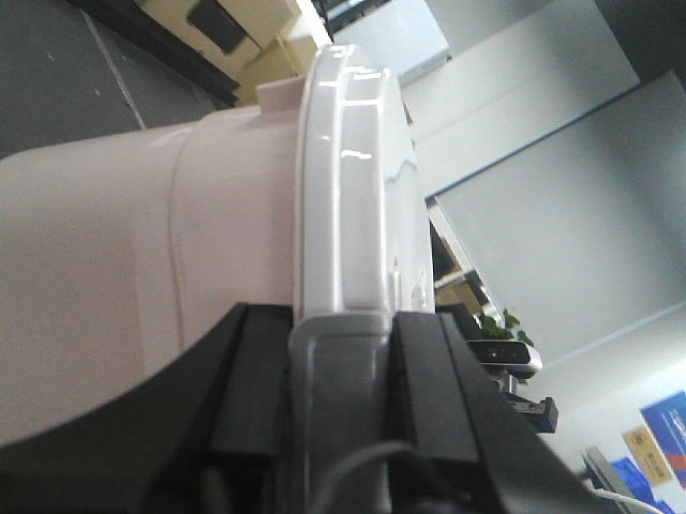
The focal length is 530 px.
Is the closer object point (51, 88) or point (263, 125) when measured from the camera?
point (263, 125)

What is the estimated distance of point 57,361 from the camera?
0.473ft

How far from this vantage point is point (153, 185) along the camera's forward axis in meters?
0.138

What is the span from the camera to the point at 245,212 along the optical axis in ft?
0.412

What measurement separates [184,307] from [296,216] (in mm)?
41

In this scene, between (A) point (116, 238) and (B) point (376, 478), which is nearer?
(B) point (376, 478)

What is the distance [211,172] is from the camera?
134 millimetres

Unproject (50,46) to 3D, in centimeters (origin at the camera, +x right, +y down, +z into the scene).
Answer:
(-39.8, -26.6, 76.0)

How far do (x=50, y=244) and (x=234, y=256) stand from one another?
0.190 feet

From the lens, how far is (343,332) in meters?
0.098

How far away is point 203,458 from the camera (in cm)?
7.1

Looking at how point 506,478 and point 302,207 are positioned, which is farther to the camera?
point 302,207

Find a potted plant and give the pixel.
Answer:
(494,330)

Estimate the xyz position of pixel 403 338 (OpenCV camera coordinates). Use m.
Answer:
(0.013, 0.019, 0.096)

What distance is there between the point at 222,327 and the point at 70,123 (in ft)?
2.145

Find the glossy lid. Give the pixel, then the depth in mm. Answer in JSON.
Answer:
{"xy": [354, 160], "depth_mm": 113}

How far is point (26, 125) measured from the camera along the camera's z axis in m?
0.575

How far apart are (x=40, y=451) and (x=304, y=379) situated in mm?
44

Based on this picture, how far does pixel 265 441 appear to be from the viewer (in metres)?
0.074
